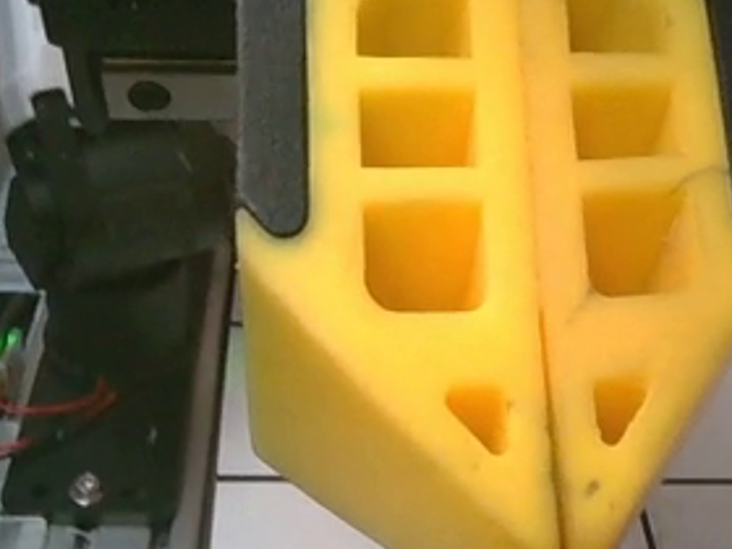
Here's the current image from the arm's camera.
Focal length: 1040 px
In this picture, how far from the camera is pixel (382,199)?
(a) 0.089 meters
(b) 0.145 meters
a
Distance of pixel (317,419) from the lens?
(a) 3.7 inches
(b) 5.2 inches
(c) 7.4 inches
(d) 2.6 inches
a
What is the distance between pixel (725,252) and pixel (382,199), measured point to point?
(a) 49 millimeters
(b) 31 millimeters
b
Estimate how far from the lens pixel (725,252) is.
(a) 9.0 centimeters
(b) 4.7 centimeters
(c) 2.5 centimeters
a
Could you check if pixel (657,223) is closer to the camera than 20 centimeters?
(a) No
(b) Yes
b
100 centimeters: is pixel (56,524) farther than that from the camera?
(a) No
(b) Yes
a
